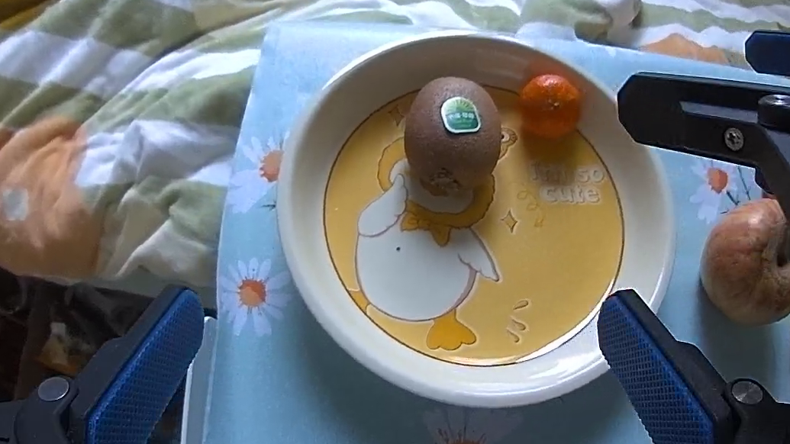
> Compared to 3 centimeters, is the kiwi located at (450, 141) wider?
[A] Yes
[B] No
A
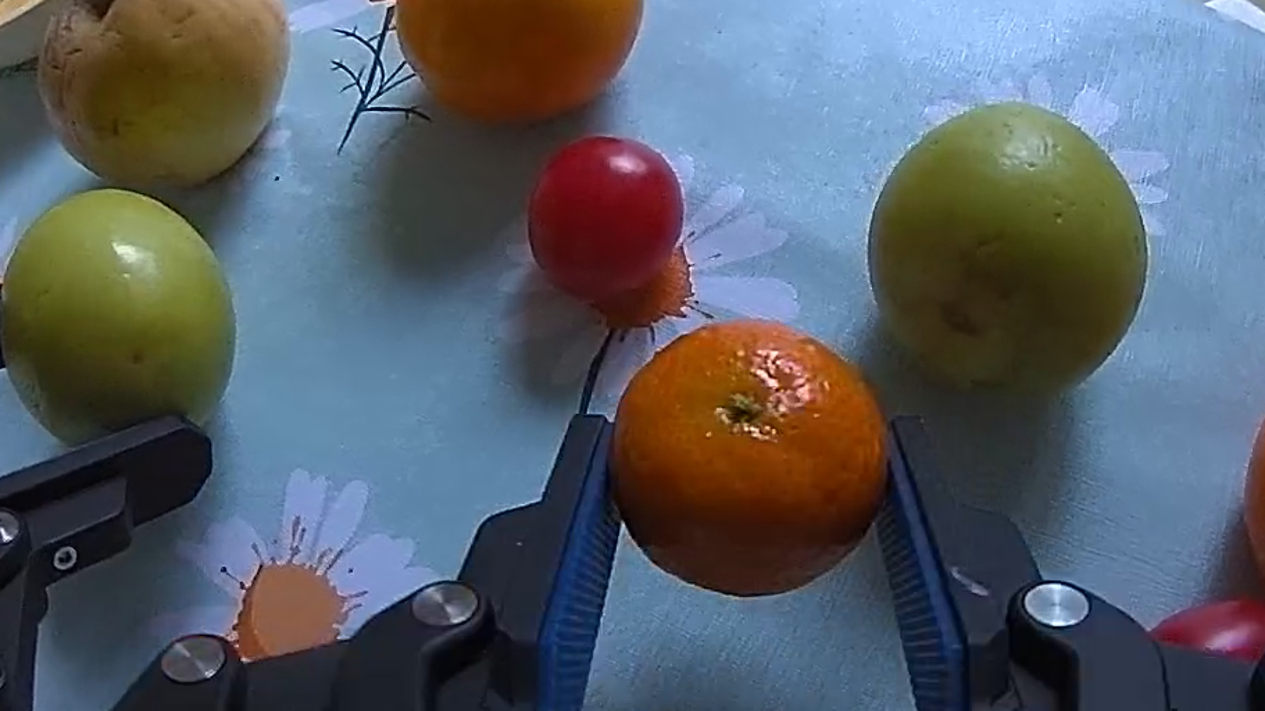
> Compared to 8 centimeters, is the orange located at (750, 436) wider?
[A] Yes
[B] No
B
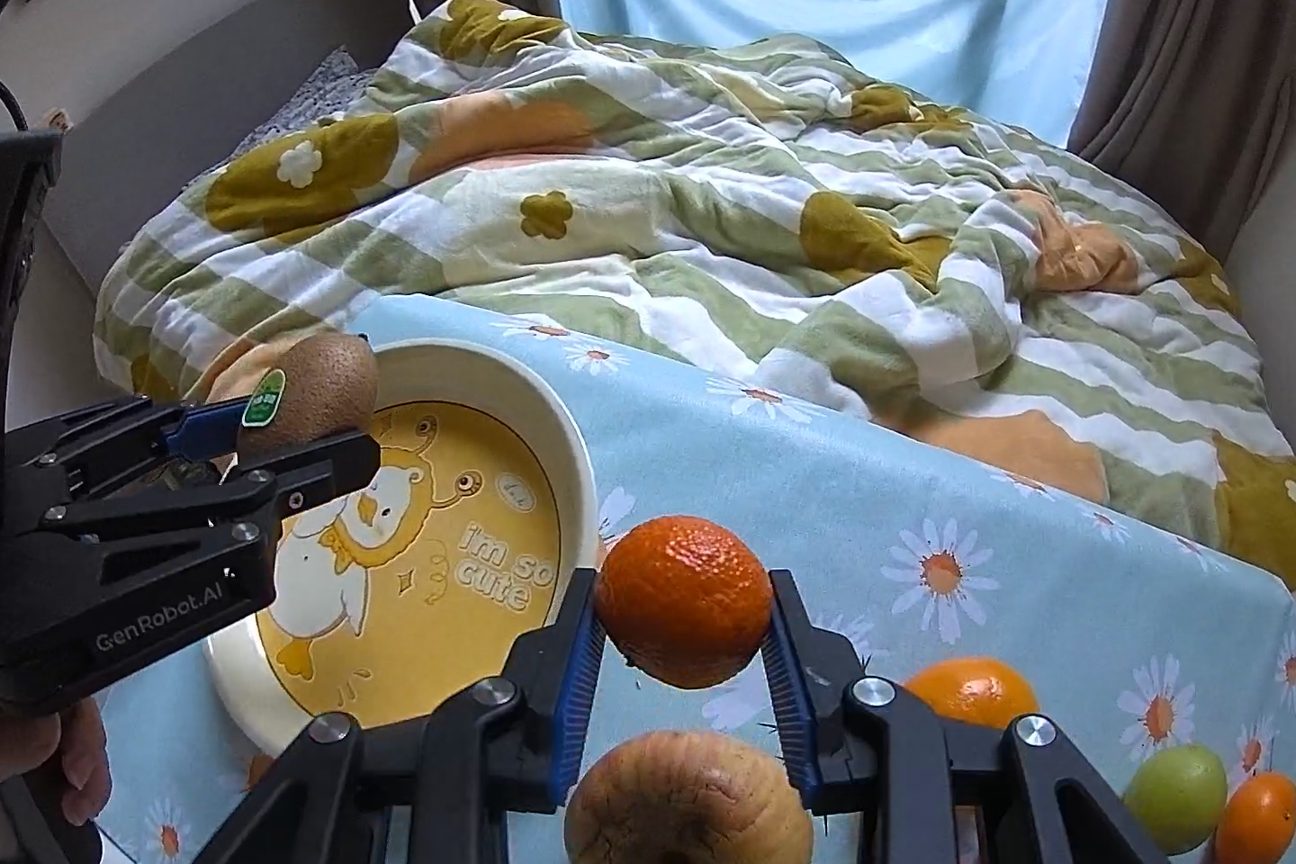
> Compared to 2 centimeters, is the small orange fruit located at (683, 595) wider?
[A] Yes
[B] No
A
